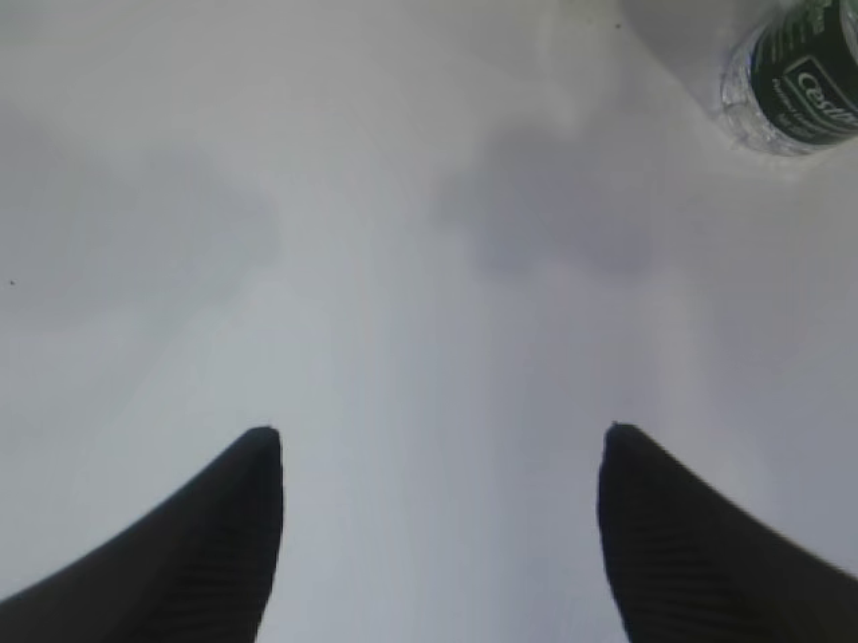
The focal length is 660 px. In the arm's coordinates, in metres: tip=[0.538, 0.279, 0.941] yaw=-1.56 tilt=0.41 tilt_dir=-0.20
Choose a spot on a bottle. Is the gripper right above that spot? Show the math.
Bottle: pixel (791, 77)
Going straight down, the gripper lands at: (401, 386)
Error right in the image ≈ 0.141 m
Error up in the image ≈ 0.119 m
Image right, in the arm's axes = (cos(yaw), sin(yaw)) = (cos(-1.56), sin(-1.56)) = (0.011, -1.000)
Image up, in the arm's axes = (-sin(yaw), cos(yaw)) = (1.000, 0.011)
Move = error right * image right + error up * image up = 0.141 * (0.011, -1.000) + 0.119 * (1.000, 0.011) = (0.121, -0.140) m
Goal = tip + move = (0.538, 0.279) + (0.121, -0.140) = (0.659, 0.139) m
Distance to move = sqrt(0.121^2 + (-0.140)^2) = 0.185 m
Lined up (within 0.02 m)? 0.185 >= 0.02, so no
